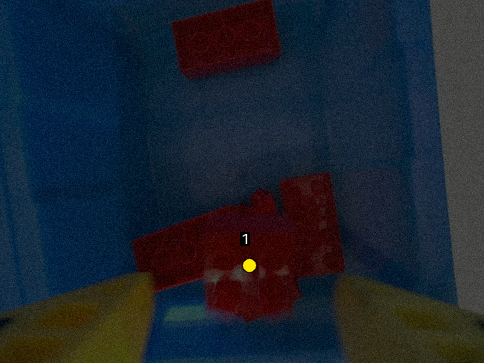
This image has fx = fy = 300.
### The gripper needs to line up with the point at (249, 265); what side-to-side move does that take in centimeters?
right by 0.2 cm

